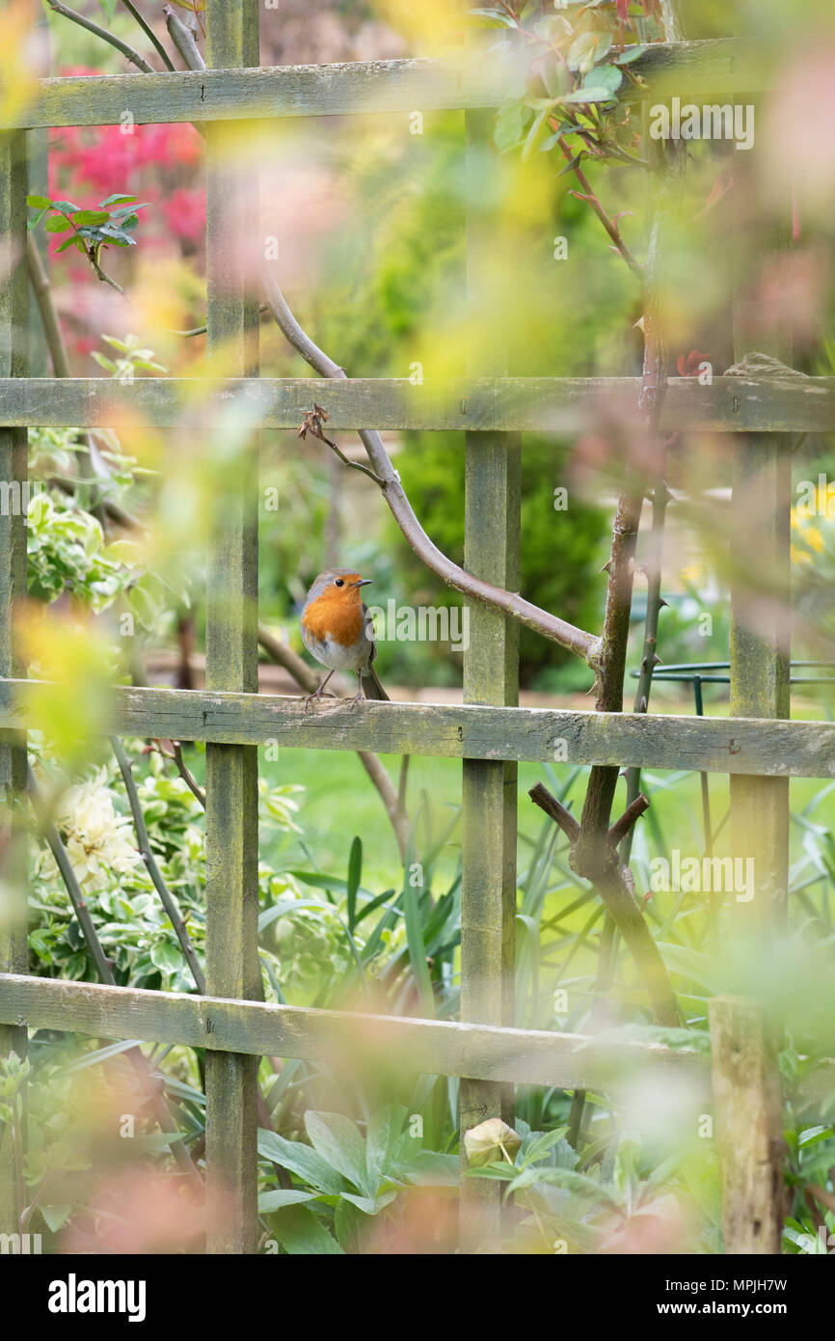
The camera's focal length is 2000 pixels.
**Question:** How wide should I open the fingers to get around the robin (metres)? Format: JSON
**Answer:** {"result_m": 0.06}

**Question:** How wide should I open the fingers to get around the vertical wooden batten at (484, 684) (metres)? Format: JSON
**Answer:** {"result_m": 0.03}

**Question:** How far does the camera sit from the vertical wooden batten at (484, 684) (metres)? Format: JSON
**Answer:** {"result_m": 1.40}

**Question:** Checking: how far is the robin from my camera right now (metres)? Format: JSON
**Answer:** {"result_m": 1.61}

